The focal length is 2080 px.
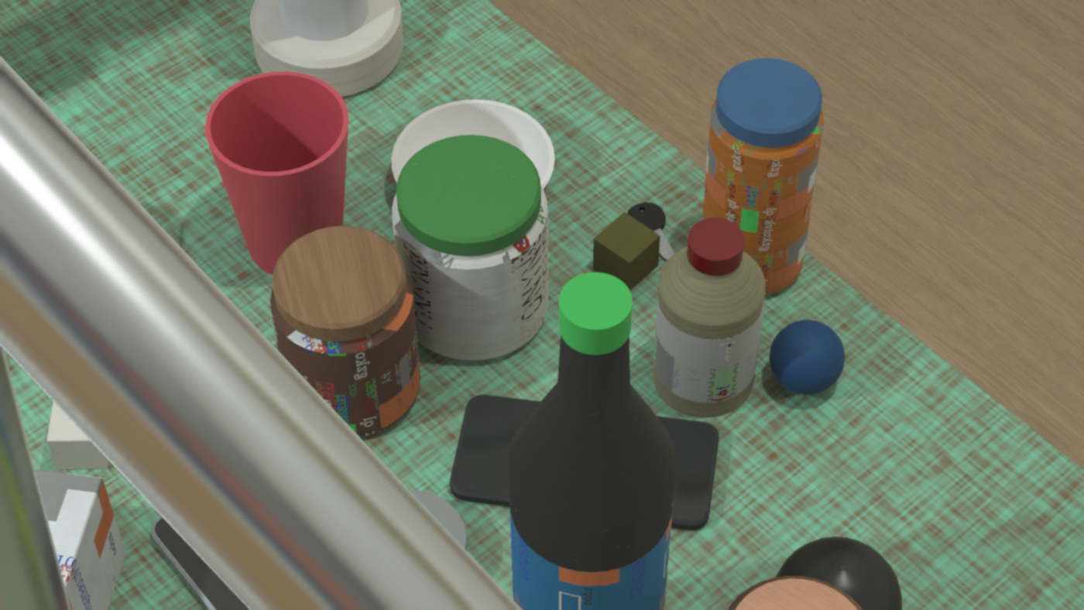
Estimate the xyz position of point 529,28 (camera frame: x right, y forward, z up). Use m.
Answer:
(-0.015, 2.627, 0.350)

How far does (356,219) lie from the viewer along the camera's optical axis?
50.23 inches

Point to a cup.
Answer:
[279, 141]

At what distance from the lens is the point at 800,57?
102.01 inches

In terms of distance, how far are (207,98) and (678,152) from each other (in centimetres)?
30.6

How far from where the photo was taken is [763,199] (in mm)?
1161

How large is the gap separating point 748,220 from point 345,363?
24.4 cm

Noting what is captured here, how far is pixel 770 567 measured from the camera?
1120 mm

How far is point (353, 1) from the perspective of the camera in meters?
1.310

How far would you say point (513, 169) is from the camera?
115.4cm

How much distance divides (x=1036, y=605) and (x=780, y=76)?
0.318 meters

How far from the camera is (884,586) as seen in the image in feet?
3.428

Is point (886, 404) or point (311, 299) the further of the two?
point (886, 404)

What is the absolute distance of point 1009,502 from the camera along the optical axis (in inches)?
45.08

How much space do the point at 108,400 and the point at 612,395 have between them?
365 millimetres

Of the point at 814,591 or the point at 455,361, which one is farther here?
the point at 455,361

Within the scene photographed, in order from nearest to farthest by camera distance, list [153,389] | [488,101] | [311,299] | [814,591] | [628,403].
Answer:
[153,389] → [628,403] → [814,591] → [311,299] → [488,101]

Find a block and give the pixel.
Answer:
(626, 250)

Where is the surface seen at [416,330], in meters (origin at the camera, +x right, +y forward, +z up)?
(-0.070, 1.157, -0.014)
